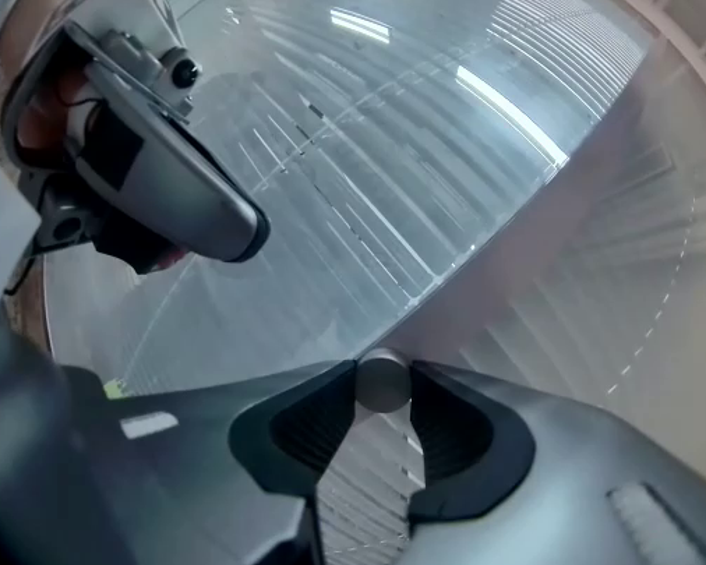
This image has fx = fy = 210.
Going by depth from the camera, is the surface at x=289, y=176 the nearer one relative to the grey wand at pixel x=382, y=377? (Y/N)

N

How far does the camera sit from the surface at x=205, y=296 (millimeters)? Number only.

181

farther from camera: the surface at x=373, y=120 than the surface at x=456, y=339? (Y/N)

Y

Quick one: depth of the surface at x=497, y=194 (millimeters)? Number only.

130

